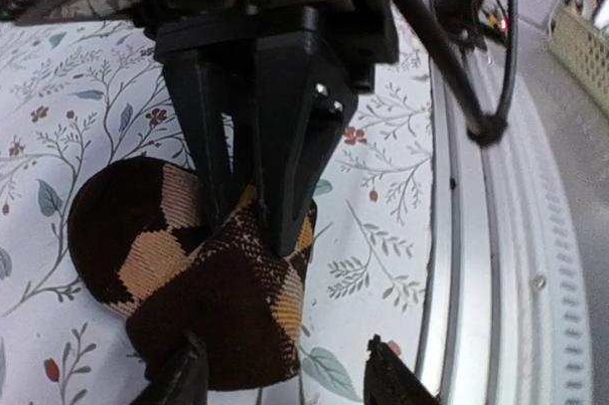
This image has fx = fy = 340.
- Which side of the fingers is the fabric at [147, 257] on, and how far over?
- 0.058 m to the left
- Report the depth value at the fabric at [147, 257].
- 0.135 m
